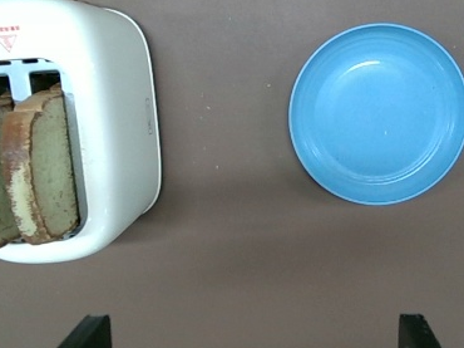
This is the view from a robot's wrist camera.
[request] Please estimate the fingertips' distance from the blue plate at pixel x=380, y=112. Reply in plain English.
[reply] Approximately 0.411 meters.
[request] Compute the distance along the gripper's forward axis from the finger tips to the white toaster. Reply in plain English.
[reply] About 0.253 meters.
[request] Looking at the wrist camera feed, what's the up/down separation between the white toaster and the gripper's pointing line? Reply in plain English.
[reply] Estimate: 0.050 meters up.
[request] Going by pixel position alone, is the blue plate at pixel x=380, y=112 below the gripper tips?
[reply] No.
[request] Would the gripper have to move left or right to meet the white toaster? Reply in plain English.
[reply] Going by the photo, left.
